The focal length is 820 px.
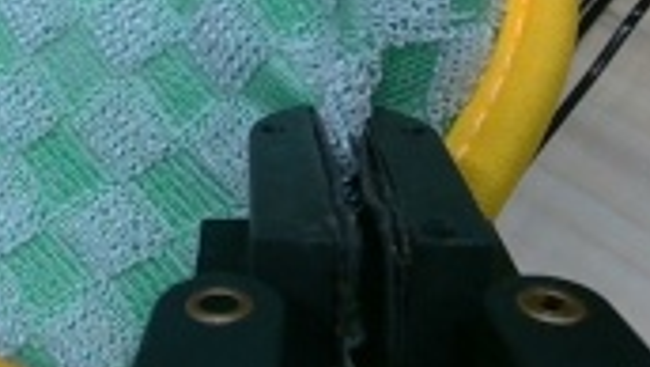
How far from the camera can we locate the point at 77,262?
103 mm

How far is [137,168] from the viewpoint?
101mm

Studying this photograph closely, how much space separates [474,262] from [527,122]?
46 millimetres

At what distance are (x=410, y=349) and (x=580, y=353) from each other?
0.02 meters

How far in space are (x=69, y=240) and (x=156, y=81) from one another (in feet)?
0.08

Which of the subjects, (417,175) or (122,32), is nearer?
(417,175)

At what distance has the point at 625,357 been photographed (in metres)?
0.07

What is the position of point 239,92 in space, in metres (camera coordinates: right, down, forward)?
(-0.010, -0.011, 0.099)

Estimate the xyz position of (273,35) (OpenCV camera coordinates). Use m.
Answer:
(-0.006, -0.018, 0.097)

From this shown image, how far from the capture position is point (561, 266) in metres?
0.24

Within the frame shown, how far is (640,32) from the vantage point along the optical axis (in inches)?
10.79

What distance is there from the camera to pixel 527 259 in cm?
23.8

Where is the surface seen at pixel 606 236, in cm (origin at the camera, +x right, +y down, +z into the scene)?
(7.9, 1.5, 24.1)

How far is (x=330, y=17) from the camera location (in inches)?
3.78

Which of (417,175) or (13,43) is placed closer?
(417,175)

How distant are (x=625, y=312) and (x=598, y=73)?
0.07m

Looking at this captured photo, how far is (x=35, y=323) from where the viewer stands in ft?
0.34

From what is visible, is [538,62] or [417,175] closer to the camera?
[417,175]

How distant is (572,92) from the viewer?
0.26m
